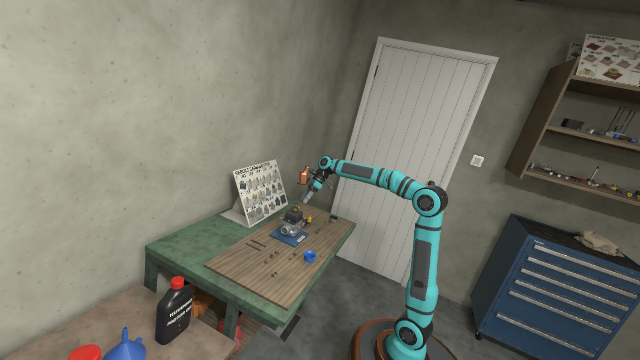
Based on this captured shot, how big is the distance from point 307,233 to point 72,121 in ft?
3.383

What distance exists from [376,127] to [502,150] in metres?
1.004

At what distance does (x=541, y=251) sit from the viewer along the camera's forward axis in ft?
6.001

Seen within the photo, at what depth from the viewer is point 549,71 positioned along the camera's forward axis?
1971 millimetres

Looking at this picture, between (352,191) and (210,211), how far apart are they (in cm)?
147.6

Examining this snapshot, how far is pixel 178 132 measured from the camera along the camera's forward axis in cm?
109.2

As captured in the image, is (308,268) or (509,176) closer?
(308,268)

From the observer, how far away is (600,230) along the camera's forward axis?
2.068 meters

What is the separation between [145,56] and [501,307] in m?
2.534

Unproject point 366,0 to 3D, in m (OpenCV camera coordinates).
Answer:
(0.392, -1.515, 2.338)

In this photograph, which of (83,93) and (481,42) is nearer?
(83,93)

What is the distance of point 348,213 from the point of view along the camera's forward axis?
2687 mm

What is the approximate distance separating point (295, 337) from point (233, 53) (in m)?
1.713

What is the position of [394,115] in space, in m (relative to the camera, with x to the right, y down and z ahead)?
(0.631, -0.546, 2.344)

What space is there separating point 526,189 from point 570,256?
1.964ft

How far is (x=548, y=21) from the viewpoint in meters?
1.935

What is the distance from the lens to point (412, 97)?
89.13 inches

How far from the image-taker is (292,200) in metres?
1.883

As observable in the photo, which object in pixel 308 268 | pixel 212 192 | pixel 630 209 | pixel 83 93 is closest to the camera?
pixel 83 93

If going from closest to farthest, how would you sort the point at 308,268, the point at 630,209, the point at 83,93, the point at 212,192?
the point at 83,93
the point at 308,268
the point at 212,192
the point at 630,209

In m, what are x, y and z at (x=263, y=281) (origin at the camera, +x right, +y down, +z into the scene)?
(-0.216, 0.389, 1.061)

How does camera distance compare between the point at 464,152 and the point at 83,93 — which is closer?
the point at 83,93

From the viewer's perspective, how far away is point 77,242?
875 millimetres
